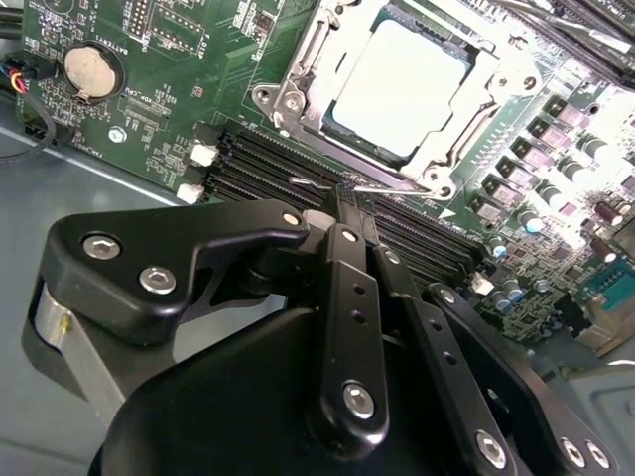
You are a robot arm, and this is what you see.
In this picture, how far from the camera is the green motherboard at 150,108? That's 17.0 centimeters.
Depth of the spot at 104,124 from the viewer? 17.5 centimeters or so.
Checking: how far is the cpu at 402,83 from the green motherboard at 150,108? Close to 10.7 centimeters.
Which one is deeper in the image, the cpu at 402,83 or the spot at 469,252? The spot at 469,252 is farther.
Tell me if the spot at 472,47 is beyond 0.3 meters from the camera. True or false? False
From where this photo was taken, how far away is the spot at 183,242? That's 8.4 centimeters.
